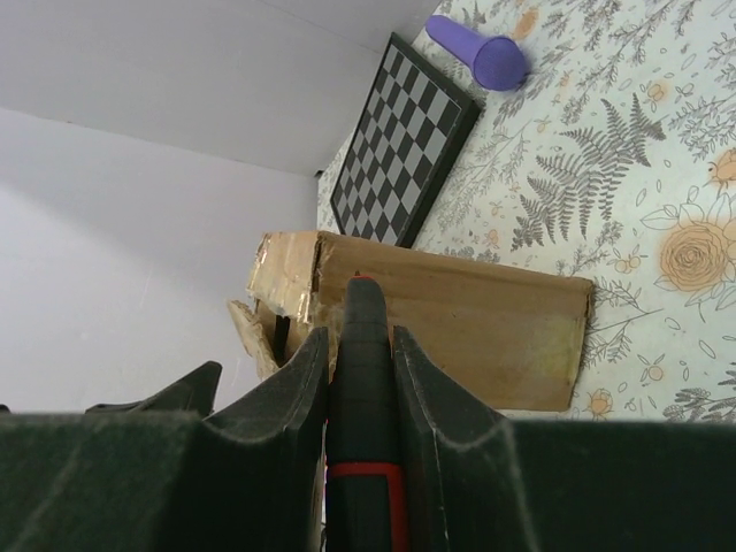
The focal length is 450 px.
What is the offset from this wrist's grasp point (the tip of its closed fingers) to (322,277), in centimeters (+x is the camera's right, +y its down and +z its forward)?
(-2.4, -2.1, 10.1)

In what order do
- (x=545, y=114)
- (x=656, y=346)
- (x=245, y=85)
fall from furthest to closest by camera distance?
(x=245, y=85)
(x=545, y=114)
(x=656, y=346)

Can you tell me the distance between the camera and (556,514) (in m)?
0.03

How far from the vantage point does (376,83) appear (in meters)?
0.74

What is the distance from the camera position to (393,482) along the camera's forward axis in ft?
0.31

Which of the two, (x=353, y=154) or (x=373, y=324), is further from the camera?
(x=353, y=154)

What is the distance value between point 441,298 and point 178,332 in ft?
2.32

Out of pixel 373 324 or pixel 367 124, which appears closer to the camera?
pixel 373 324

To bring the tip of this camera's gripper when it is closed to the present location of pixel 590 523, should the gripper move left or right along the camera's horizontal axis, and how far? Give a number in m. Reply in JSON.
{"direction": "right", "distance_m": 0.016}

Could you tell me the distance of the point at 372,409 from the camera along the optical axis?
10.6 centimetres

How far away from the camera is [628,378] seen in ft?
0.99

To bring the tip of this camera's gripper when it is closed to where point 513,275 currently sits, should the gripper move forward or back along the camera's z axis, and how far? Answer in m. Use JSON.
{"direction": "forward", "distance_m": 0.155}

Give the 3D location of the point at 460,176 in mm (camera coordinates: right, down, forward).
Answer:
(106, -120, 518)

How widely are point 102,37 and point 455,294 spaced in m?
0.75

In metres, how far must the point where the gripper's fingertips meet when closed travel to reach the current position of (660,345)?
0.23

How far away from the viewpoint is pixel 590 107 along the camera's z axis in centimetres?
36.2

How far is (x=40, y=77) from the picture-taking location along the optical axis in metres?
0.78

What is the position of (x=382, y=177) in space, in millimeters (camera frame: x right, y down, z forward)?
(20, -152, 666)

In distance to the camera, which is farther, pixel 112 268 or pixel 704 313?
pixel 112 268

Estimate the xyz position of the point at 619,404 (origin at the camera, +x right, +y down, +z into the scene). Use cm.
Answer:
(17.2, 8.4, 30.7)

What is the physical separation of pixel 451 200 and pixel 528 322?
250 mm

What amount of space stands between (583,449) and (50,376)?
90.8cm

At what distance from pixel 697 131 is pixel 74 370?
890 millimetres

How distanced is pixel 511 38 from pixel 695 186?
0.27 metres

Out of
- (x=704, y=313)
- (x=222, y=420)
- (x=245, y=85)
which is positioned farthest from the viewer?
(x=245, y=85)

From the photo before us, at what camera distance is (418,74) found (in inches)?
23.87

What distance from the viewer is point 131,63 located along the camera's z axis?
755 mm
